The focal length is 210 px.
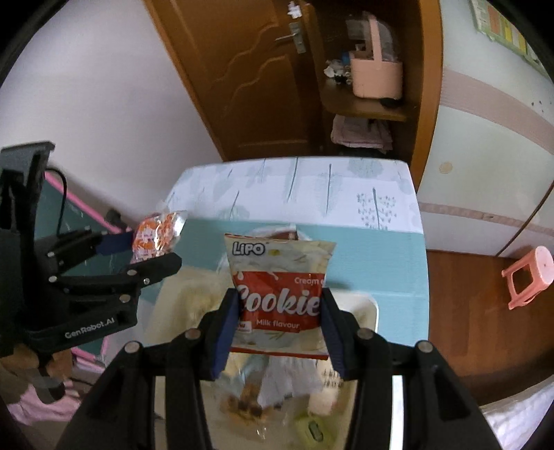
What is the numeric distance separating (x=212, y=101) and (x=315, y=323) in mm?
1516

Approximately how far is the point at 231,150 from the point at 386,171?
4.574ft

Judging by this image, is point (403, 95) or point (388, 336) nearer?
point (388, 336)

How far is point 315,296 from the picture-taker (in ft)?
0.359

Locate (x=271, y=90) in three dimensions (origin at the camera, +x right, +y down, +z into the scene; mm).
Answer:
(-33, -887, 1039)

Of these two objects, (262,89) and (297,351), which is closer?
(297,351)

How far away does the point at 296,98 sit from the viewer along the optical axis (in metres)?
1.061

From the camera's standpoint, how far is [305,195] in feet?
1.466

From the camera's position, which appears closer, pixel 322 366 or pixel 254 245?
pixel 254 245

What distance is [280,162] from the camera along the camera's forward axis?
1.735 feet

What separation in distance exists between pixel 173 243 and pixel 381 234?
1.110 ft

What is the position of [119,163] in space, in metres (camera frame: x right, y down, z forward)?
(-0.801, -0.379, 0.802)

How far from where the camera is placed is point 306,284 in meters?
0.111

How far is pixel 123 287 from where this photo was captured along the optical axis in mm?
105

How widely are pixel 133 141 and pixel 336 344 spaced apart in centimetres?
124.1

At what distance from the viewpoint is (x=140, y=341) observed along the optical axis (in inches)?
13.90

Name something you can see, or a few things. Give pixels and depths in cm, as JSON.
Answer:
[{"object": "flat glossy Lipo cookie bag", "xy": [278, 294], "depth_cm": 11.2}]

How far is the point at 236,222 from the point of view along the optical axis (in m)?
0.453
